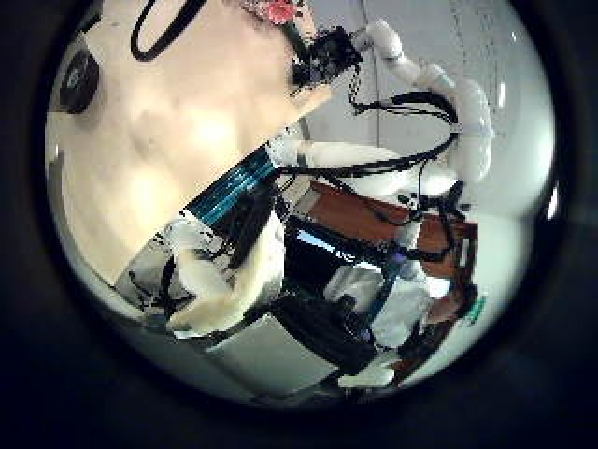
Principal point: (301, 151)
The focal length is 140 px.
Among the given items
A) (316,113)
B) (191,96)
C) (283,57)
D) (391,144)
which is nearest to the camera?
(191,96)

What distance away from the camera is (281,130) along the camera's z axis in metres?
0.493

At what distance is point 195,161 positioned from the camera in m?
0.294

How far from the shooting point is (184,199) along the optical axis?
277mm

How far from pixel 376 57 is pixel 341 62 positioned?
0.625 meters

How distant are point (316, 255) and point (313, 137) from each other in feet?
4.051

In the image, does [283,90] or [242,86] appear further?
[283,90]

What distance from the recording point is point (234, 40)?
0.993 ft

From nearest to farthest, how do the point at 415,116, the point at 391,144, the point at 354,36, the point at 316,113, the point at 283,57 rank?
1. the point at 354,36
2. the point at 283,57
3. the point at 415,116
4. the point at 391,144
5. the point at 316,113

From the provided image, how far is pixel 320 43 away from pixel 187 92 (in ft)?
1.378

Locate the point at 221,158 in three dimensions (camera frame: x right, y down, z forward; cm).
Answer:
(-21.2, 1.6, 34.7)

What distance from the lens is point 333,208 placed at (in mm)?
1576

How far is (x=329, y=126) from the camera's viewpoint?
1406mm

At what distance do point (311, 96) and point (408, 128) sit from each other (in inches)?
33.36

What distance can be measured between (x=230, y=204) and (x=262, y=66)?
467 millimetres

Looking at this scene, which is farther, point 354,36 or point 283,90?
point 283,90

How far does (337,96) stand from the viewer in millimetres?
1159

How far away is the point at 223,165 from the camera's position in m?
0.354

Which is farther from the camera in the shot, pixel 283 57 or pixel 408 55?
pixel 408 55

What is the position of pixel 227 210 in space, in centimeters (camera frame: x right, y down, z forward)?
(-25.5, 20.0, 43.1)

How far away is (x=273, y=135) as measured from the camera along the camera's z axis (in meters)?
0.473

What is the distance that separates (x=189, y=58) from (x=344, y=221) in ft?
5.517

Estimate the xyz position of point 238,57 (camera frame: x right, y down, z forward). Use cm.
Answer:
(-17.5, -26.4, 32.5)
